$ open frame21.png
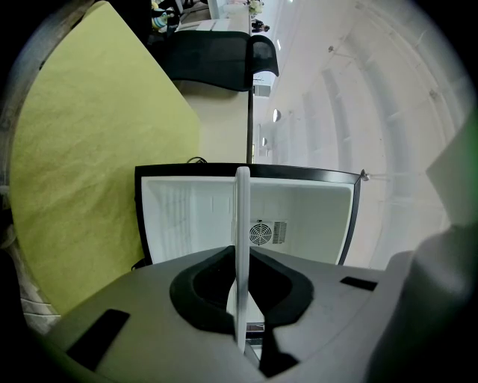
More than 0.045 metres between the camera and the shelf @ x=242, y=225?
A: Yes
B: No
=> A
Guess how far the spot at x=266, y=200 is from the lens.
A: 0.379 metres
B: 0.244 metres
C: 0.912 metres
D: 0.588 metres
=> A
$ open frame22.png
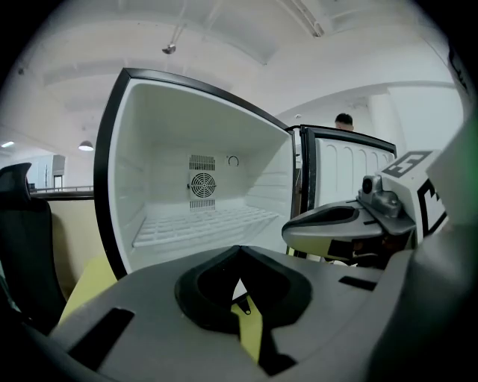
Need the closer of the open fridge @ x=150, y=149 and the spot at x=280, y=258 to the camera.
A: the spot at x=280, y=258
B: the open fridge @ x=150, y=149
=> A
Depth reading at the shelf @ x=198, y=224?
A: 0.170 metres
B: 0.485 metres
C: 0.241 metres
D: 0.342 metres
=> C
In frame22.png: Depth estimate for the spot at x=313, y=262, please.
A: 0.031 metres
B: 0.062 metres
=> B
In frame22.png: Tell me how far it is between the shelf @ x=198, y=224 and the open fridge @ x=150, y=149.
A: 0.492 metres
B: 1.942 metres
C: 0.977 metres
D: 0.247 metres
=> D
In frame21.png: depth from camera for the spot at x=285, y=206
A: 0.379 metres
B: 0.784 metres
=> A
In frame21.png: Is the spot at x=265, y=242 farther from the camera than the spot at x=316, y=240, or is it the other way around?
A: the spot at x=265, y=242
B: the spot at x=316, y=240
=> A
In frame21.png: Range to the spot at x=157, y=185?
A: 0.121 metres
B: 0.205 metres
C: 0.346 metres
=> B
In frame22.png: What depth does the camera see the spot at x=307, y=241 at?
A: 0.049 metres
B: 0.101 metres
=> B
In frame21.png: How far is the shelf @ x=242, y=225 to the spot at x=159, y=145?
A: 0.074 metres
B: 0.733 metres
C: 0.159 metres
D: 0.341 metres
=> D
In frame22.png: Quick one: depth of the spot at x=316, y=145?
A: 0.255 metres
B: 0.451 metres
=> A
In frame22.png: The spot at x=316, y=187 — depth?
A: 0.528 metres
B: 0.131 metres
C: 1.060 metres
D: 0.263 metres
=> D
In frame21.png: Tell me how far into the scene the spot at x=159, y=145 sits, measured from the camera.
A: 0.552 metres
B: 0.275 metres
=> B
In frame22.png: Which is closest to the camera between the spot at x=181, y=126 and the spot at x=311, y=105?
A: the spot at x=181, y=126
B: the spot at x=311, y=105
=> A
